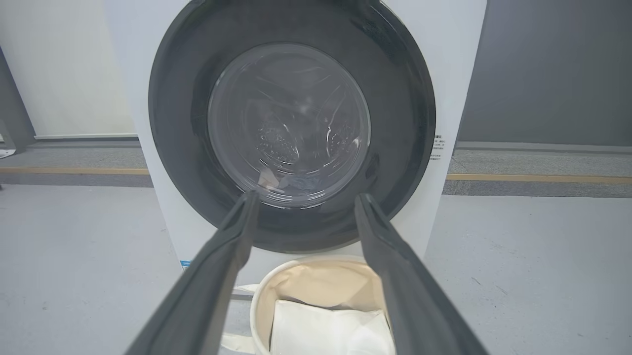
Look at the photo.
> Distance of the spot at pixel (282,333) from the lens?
0.468 m.
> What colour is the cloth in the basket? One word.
White
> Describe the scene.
A front-loading washing machine stands on a pale floor with its round door shut. A soft basket with a folded cloth inside sits in front of it. Two dark gripper fingers reach in from the bottom of the view.
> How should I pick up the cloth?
Pinch a raised fold or edge gently and lift it straight up, clear of the basket's rim.
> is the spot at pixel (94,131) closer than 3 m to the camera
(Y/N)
Y.
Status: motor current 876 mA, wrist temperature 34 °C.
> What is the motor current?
876 mA
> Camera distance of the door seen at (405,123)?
0.384 m.
